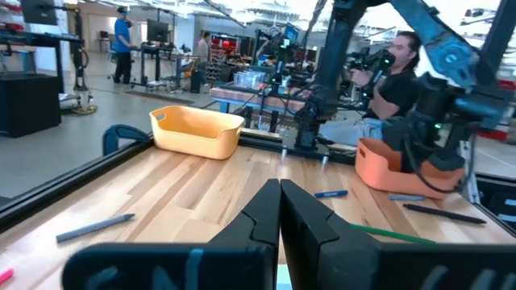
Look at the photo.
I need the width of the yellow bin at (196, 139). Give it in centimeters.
Probably around 19.6 cm.
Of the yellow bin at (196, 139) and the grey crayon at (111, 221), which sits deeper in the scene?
The yellow bin is the more distant one.
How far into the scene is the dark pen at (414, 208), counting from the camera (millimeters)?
Looks like 492 mm.
